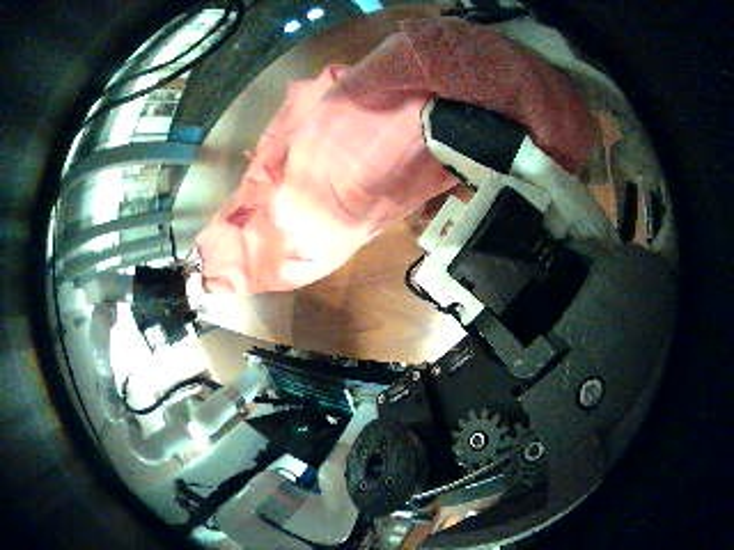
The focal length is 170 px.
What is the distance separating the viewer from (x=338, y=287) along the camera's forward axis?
0.763 feet

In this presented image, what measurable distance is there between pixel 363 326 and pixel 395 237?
0.418 feet

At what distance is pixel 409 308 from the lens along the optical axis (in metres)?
0.198

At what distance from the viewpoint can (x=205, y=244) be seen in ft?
1.206

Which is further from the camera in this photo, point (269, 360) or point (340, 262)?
point (269, 360)

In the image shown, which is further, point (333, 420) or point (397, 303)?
point (333, 420)

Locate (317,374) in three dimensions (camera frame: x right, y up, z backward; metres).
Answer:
(-0.109, -0.264, -0.388)

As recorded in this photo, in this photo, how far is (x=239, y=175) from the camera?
0.274m

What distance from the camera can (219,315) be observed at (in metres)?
0.462

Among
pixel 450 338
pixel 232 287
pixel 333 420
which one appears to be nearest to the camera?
pixel 450 338

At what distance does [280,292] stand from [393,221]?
22.5 centimetres

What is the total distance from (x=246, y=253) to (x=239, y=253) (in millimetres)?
24

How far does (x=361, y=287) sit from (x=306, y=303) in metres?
0.105

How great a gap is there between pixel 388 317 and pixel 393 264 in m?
0.068

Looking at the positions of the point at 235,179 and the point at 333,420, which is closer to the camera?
the point at 235,179

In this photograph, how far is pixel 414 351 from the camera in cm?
20.8

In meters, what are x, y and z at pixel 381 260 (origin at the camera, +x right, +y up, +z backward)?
(0.024, 0.012, -0.199)

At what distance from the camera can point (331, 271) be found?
0.746ft

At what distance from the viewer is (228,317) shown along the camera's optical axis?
0.426m

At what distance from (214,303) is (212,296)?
0.024 metres

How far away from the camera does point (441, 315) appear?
0.599 feet

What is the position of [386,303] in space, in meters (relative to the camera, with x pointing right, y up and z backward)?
(0.032, -0.041, -0.209)

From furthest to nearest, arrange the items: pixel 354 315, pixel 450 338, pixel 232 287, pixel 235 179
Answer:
pixel 232 287
pixel 235 179
pixel 354 315
pixel 450 338
